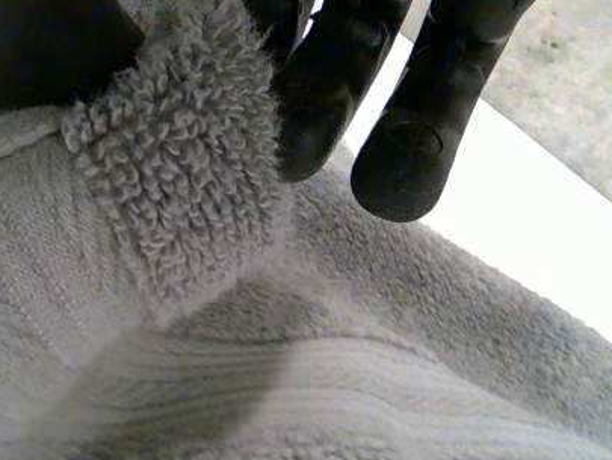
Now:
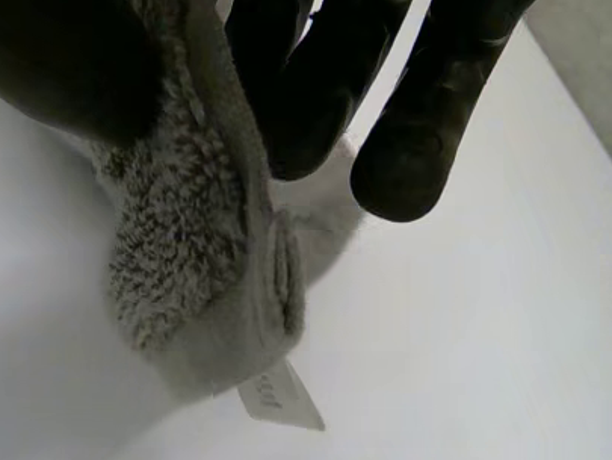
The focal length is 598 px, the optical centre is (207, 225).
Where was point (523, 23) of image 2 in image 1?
[513, 123]
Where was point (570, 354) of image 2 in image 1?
out of view
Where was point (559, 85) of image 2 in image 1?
[579, 180]
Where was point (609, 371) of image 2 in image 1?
out of view
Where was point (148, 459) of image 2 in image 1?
out of view
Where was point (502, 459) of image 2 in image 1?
out of view
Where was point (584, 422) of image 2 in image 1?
out of view
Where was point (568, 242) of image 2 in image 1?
out of view
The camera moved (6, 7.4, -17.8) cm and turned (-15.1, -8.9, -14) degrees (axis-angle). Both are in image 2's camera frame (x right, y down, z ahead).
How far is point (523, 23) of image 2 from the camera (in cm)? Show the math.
In image 1: (513, 123)
Lens distortion: small
With the camera's turn undone = (513, 123) rotated by (15.1, 8.9, 14) degrees = (710, 37)
Parallax in x = 710 - 523 = 187 px
Pixels from centre = 710 - 207 = 503 px
Depth = (focal length · move right - pixels from centre · move ahead) / parallax = (598 · 6 - 503 · (-17.8)) / 187 = (3588 - (-8953.4)) / 187 = 12541.4 / 187 = 67.1 cm
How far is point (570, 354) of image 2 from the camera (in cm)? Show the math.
In image 1: out of view, so can't triangulate
Depth by eye ≈ 48.6 cm
